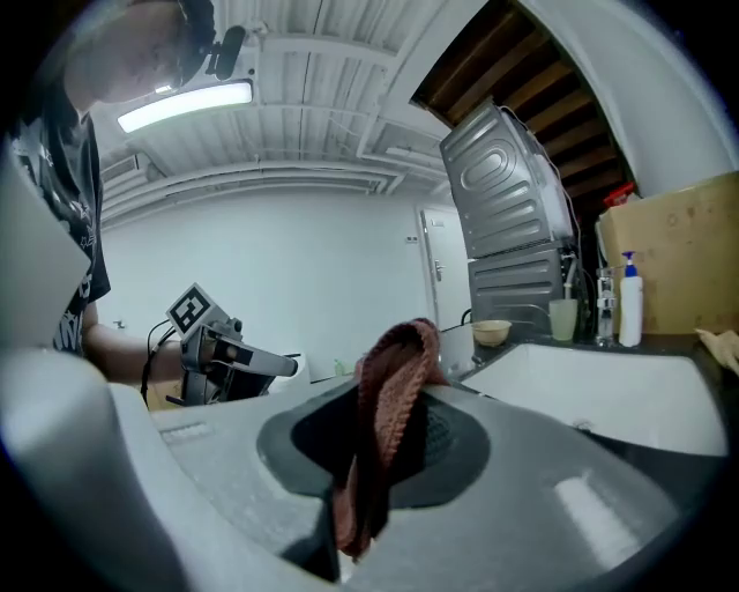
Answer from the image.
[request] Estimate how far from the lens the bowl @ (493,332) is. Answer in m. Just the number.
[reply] 0.40
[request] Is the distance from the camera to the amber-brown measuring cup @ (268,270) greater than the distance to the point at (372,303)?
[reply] Can't see any amber-brown measuring cup
